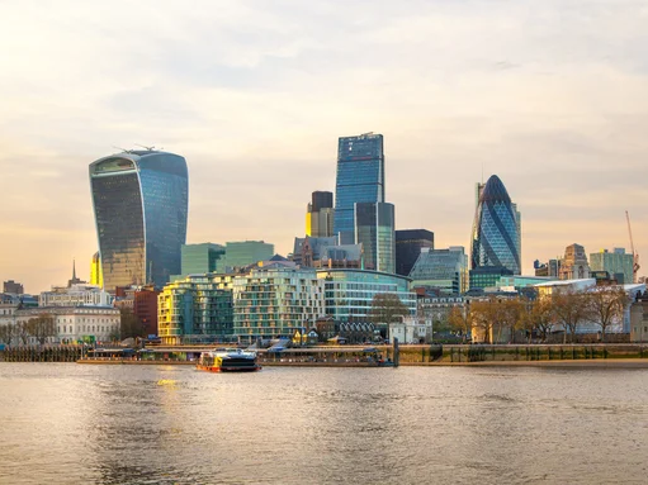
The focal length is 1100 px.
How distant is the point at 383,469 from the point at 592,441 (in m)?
15.7

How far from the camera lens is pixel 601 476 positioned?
53102mm

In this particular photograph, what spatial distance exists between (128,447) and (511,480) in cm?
2389

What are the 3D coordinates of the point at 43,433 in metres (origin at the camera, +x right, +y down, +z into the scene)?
(-18.51, 12.65, 72.45)

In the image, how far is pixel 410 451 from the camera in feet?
203

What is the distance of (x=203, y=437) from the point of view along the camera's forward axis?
68.6 m

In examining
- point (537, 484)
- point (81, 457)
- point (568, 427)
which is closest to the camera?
point (537, 484)

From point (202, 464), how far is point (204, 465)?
47cm

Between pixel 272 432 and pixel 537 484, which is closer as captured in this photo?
pixel 537 484

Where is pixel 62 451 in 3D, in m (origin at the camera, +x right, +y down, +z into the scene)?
(-15.12, 12.11, 63.50)

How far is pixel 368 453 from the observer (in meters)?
61.1

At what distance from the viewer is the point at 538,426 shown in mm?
72505

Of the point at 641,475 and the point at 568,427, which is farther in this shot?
the point at 568,427

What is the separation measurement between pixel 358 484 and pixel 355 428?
69.6ft

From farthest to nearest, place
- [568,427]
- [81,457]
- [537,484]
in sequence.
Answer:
[568,427] → [81,457] → [537,484]

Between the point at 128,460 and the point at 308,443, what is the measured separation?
1132 centimetres

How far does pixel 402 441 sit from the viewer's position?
66.0 m

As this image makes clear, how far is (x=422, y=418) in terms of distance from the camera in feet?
256

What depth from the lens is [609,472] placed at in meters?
54.2

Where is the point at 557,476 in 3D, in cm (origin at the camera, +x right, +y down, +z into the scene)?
(1134, 1140, 5320)

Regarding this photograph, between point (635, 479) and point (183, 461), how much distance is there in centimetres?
2331

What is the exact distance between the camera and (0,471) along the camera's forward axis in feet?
183

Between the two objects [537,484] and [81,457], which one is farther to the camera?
[81,457]
